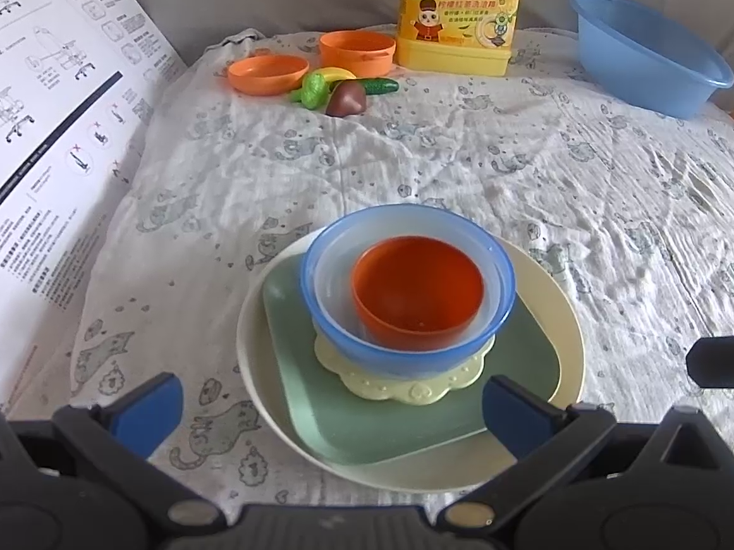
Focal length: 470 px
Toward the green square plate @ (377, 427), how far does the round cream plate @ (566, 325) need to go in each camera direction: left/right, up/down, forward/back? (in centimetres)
left: 11, down: 4 and back: 3
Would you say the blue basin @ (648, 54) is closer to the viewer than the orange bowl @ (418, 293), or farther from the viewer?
farther
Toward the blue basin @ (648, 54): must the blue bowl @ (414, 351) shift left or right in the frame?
right
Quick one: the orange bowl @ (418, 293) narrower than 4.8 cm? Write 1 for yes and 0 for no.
0
